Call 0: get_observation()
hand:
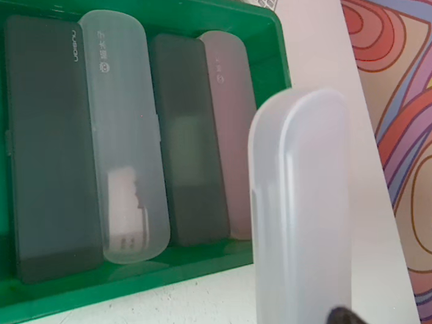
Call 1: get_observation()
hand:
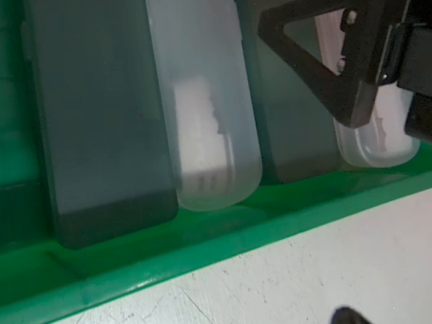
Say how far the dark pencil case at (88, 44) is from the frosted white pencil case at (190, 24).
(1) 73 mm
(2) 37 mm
1
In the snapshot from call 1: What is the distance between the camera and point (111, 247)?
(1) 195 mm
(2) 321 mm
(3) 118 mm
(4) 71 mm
1
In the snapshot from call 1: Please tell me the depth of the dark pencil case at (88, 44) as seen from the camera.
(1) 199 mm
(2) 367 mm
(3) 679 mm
1
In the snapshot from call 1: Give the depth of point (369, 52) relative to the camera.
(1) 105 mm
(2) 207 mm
2
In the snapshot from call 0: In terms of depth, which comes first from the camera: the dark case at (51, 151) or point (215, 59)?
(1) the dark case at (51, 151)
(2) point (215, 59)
1
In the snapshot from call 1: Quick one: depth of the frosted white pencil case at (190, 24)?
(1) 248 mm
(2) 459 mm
1
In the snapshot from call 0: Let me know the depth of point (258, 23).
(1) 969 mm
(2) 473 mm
2
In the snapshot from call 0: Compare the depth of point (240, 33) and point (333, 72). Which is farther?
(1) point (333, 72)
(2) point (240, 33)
1
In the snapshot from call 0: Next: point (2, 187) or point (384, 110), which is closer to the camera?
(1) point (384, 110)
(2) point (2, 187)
2
